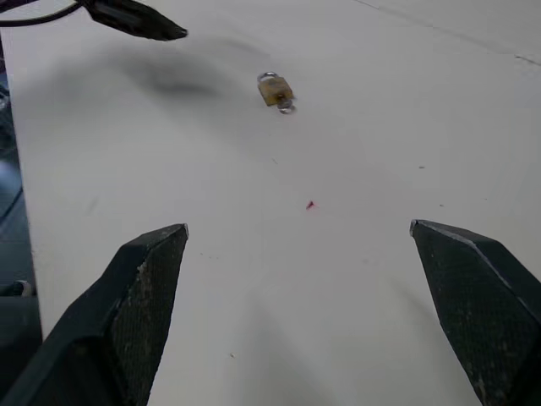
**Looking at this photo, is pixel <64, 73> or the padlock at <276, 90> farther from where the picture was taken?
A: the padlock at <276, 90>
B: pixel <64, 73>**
B: pixel <64, 73>

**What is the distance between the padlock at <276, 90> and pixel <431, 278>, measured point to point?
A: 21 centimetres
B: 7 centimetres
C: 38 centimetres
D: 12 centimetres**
A: 21 centimetres

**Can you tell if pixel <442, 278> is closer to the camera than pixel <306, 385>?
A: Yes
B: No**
A: Yes

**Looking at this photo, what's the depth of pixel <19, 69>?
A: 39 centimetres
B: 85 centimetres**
A: 39 centimetres

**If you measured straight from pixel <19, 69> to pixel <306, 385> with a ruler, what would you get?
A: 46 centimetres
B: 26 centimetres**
A: 46 centimetres

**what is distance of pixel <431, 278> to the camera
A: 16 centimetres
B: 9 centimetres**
B: 9 centimetres

